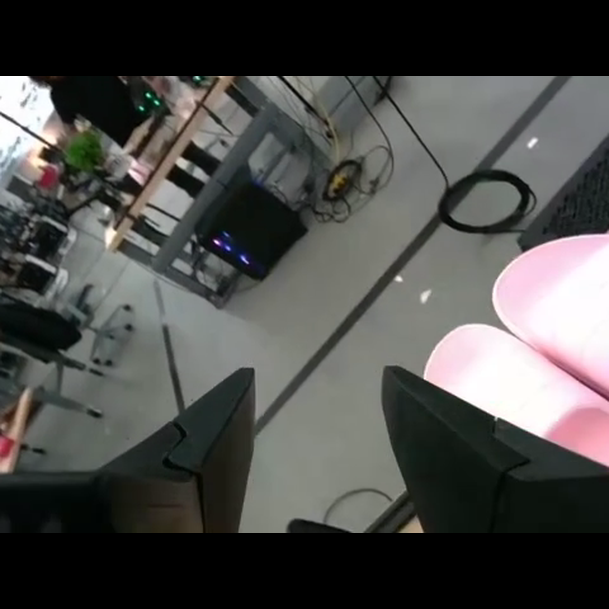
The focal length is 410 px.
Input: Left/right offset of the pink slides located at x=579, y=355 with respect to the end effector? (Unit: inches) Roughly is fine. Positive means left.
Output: -6
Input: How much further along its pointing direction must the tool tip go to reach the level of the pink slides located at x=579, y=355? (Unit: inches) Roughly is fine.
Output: 4
